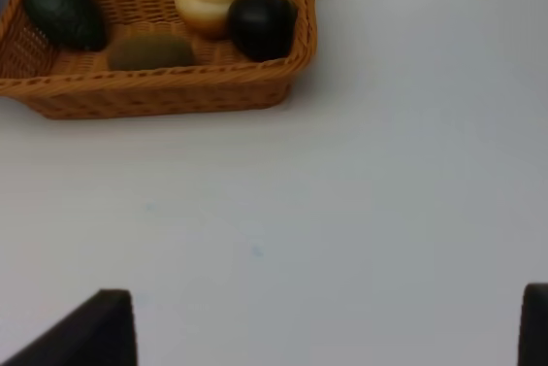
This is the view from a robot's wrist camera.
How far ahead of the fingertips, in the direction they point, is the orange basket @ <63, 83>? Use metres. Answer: 0.381 m
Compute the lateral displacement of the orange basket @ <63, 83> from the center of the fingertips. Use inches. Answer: left 8.1 in
